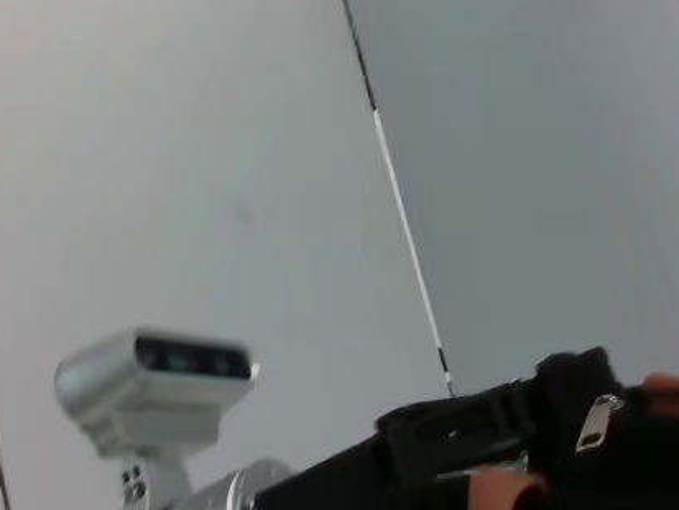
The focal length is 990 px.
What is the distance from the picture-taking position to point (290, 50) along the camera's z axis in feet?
3.22

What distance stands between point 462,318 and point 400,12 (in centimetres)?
29.7

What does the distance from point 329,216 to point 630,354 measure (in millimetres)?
332

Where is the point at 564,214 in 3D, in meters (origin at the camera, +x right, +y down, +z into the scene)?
(0.180, -0.032, 0.787)

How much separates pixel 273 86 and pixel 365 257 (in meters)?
0.19

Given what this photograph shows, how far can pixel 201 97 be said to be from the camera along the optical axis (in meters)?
0.94

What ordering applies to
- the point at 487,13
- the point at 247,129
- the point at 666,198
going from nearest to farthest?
the point at 666,198
the point at 487,13
the point at 247,129

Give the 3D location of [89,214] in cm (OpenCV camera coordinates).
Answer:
(-21.8, -3.6, 88.7)

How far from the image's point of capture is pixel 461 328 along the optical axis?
0.94m

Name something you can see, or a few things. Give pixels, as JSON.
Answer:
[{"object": "zipper", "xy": [599, 421]}]

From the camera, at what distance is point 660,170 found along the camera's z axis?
2.277 ft

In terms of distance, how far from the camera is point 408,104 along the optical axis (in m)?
0.95

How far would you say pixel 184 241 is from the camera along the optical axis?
910 millimetres

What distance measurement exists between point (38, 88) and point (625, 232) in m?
0.52

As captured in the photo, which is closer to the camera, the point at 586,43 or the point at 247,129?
the point at 586,43

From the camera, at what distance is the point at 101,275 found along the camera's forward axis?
0.88 meters

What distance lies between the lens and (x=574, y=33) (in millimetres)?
746

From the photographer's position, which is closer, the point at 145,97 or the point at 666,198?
the point at 666,198
